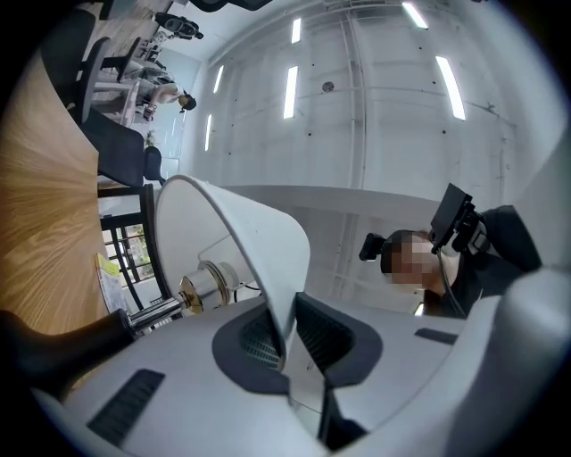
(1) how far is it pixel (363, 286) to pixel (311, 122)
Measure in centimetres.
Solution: About 350 cm.
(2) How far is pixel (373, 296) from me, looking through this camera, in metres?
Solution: About 2.19 m.
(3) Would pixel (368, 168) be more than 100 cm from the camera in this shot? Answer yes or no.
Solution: yes
